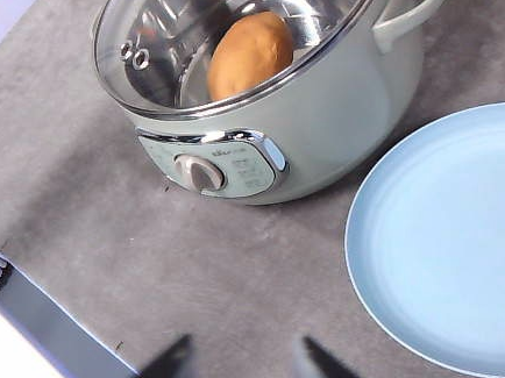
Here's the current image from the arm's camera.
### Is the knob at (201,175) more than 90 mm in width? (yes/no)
no

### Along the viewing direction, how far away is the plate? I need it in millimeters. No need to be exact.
369

